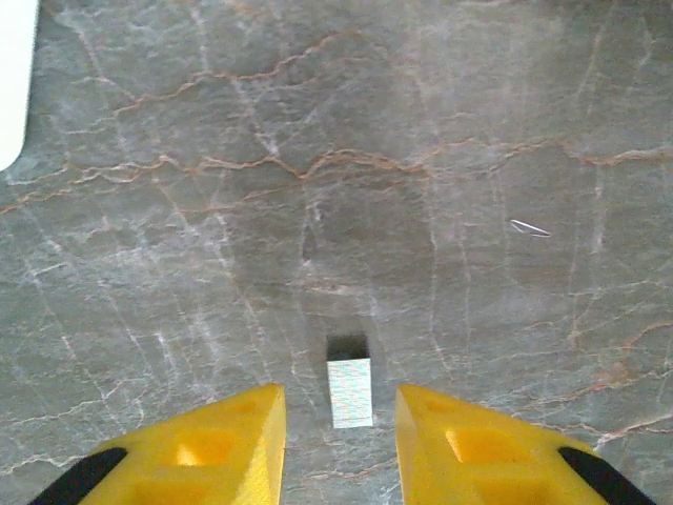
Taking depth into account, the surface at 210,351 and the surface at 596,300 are 11.3 centimeters apart.
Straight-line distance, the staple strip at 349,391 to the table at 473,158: 7.5 centimeters.
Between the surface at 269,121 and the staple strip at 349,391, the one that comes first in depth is the surface at 269,121.
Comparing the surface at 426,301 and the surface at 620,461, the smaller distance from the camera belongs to the surface at 426,301.
